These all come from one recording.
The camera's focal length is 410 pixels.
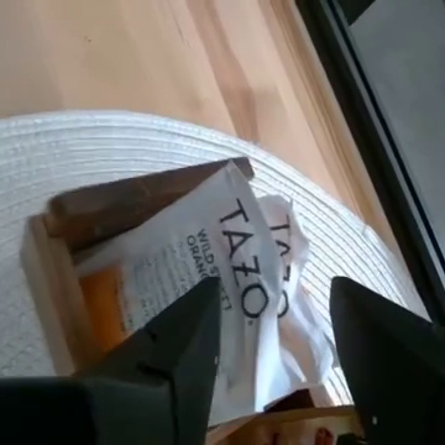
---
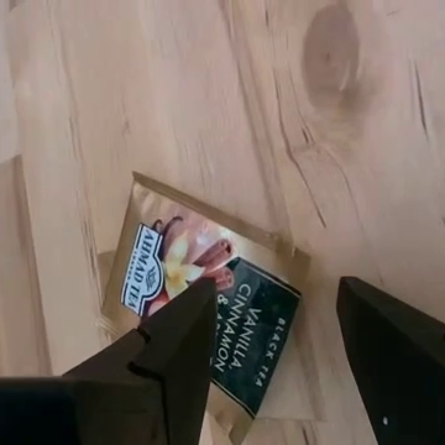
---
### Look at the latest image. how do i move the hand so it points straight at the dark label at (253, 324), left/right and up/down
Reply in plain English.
Roughly 0.3 inches left and 0.6 inches down.

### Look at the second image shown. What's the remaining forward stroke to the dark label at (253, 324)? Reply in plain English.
0.3 inches forward.

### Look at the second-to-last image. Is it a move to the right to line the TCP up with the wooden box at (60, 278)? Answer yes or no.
No.

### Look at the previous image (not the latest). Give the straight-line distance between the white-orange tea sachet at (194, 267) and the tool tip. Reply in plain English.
Estimated at 1.0 inches.

